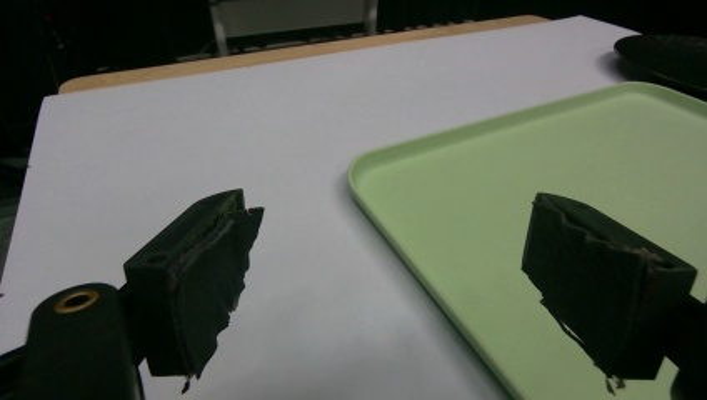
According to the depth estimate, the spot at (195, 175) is 27 cm from the camera.
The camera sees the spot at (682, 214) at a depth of 25 cm.
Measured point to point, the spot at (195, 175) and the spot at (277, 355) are 16 cm apart.
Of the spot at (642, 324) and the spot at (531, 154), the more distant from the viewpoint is the spot at (531, 154).
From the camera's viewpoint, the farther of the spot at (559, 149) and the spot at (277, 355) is the spot at (559, 149).
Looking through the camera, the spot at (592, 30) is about 55 cm away.
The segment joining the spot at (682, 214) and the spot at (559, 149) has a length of 9 cm.
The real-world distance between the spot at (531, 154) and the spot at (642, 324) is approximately 25 cm.
